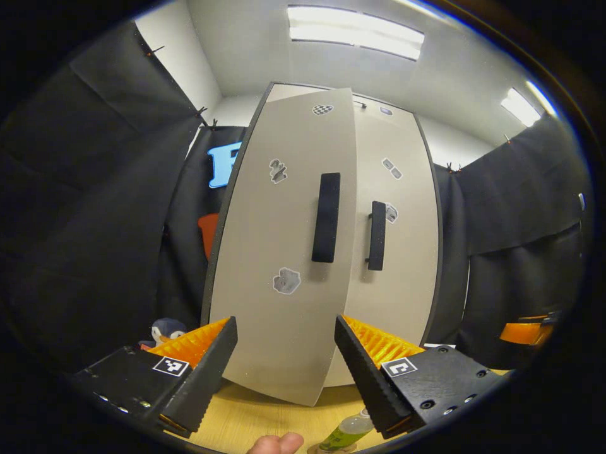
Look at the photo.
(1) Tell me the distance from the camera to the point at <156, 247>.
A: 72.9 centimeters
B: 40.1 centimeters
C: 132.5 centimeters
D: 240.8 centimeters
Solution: A
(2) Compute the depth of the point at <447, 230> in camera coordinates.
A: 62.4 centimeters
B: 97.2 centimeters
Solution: B
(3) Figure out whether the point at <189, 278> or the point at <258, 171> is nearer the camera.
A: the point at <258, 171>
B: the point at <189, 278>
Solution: A
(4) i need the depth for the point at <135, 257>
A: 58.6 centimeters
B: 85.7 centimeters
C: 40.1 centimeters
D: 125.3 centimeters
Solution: A
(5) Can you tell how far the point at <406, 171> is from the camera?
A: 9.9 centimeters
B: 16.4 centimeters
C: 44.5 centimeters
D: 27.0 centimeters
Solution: C
